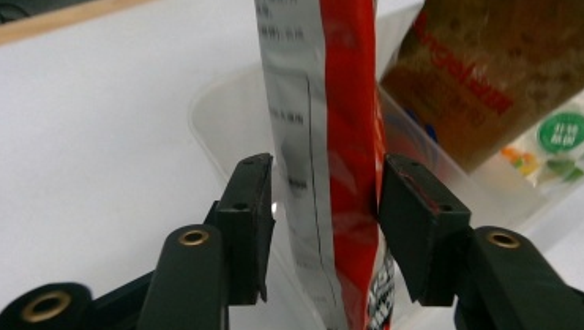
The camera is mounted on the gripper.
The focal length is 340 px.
Query: What's the camera's distance to pixel (37, 105)? Reply in plain English.
Result: Pixel (37, 105) sits 270 mm from the camera.
Query: From the camera, how far is pixel (106, 70)? Reply in plain English.
Result: The range from the camera to pixel (106, 70) is 294 mm.
Query: If I drew a straight line from pixel (37, 105) to pixel (174, 73), how long would it be? Reply in plain English.
Result: Pixel (37, 105) and pixel (174, 73) sit about 108 mm from each other.
Query: depth of pixel (136, 157)
Reply in plain English.
Result: The camera is separated from pixel (136, 157) by 253 mm.
Query: What is the distance between the camera and pixel (98, 228)? Reply in plain English.
Result: Relative to the camera, pixel (98, 228) sits at a depth of 224 mm.
Query: how far pixel (84, 5) from pixel (136, 157)
Reply in plain English.
Result: The distance of pixel (84, 5) from pixel (136, 157) is about 225 mm.
